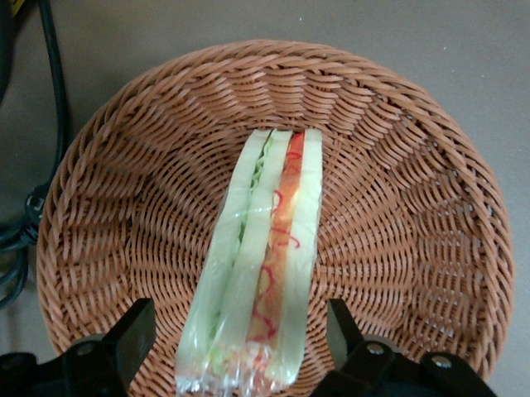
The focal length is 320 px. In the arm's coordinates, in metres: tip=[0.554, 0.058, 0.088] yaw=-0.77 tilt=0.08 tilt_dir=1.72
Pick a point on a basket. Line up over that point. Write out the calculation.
Basket: pixel (415, 246)
Spot straight below the gripper: (243, 305)
Offset right in the picture ≈ 0.114 m
Offset up in the picture ≈ 0.012 m
Picture right, in the arm's axes = (cos(yaw), sin(yaw)) = (cos(-0.77), sin(-0.77)) = (0.718, -0.696)
Picture up, in the arm's axes = (-sin(yaw), cos(yaw)) = (0.696, 0.718)
Move = offset right × picture right + offset up × picture up = 0.114 × (0.718, -0.696) + 0.012 × (0.696, 0.718) = (0.090, -0.071) m
Goal = tip + move = (0.554, 0.058) + (0.090, -0.071) = (0.644, -0.013) m
Distance to move = √(0.090² + (-0.071)²) = 0.115 m
Lined up already (within 0.02 m)? 0.115 ≥ 0.02, so no
